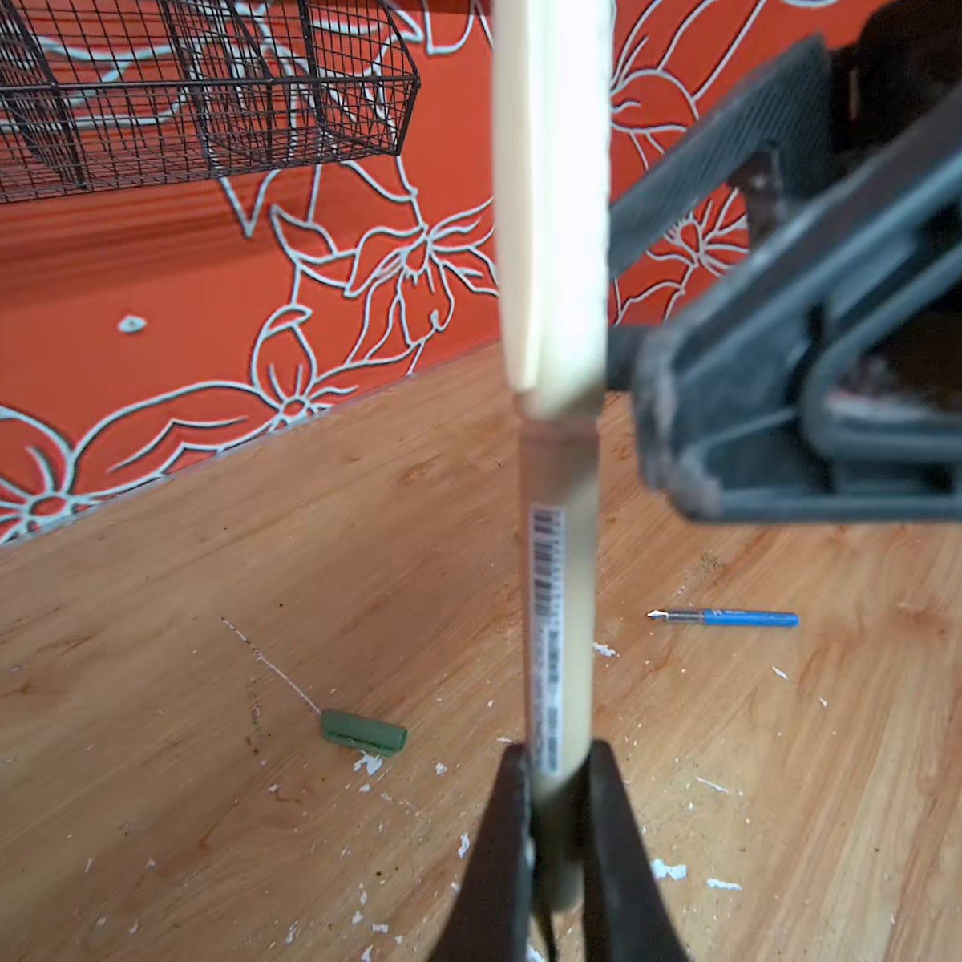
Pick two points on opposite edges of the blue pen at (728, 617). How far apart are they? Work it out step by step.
Real size: about 12.3 cm
Edge pixels: (648, 614), (798, 621)
Size in the image = sqrt((798 - 648)^2 + (621 - 614)^2) = 150 px
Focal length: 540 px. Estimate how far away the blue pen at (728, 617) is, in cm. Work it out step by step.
Depth = focal length * real size / size in the image = 540 * 12.3 / 150 = 44.3 cm
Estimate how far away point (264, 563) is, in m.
0.463
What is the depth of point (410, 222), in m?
0.651
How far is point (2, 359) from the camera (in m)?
0.436
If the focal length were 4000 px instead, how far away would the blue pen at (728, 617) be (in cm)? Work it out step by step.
Depth = focal length * real size / size in the image = 4000 * 12.3 / 150 = 328.0 cm
